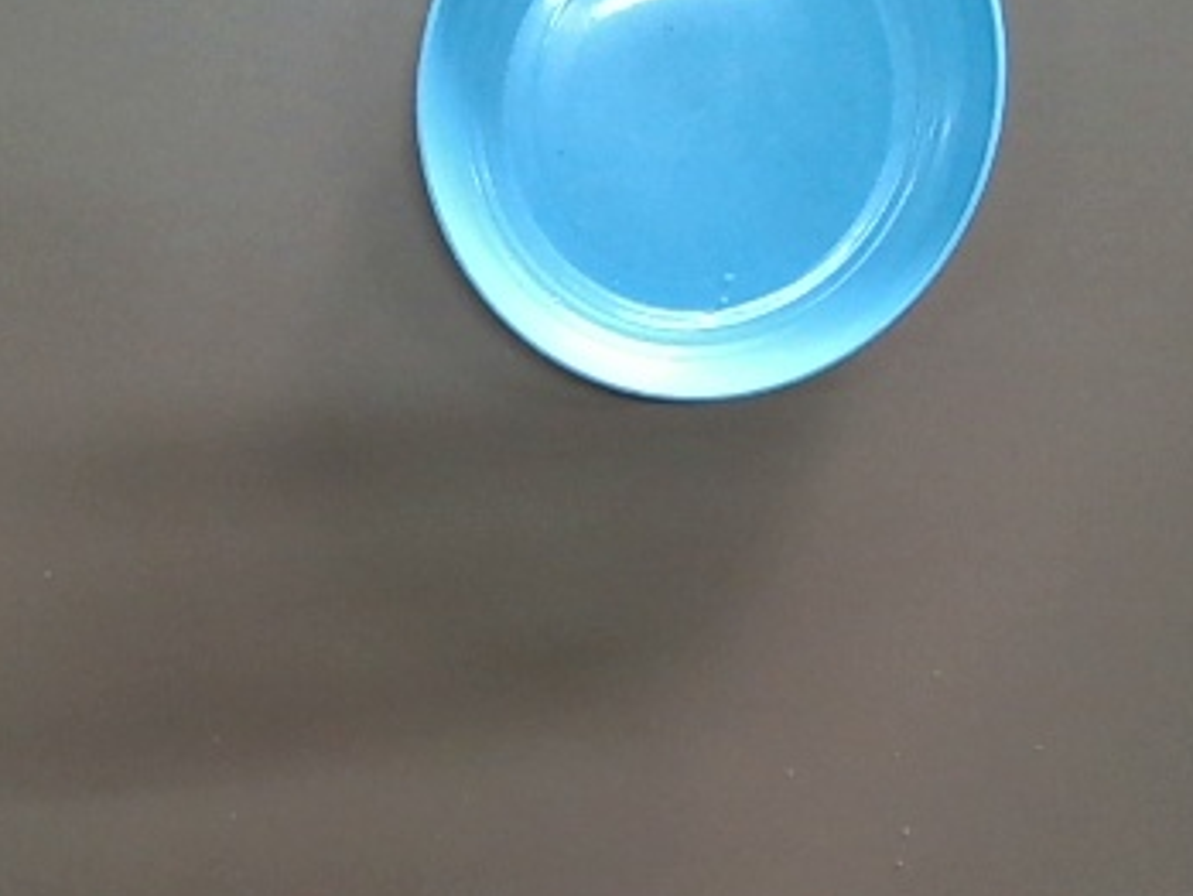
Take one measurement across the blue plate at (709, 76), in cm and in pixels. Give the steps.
Physical size ≈ 19.7 cm
Edge pixels: (418, 97), (1003, 97)
Apparent size = 1003 − 418 = 585 px
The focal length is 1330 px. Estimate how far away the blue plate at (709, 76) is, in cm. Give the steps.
Depth = focal length × physical size / apparent size = 1330 × 19.7 / 585 = 44.8 cm
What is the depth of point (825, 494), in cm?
51.8
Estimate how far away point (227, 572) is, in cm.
52.2
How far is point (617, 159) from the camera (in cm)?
46.7
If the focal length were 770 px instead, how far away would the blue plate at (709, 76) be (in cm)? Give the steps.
Depth = focal length × physical size / apparent size = 770 × 19.7 / 585 = 25.9 cm
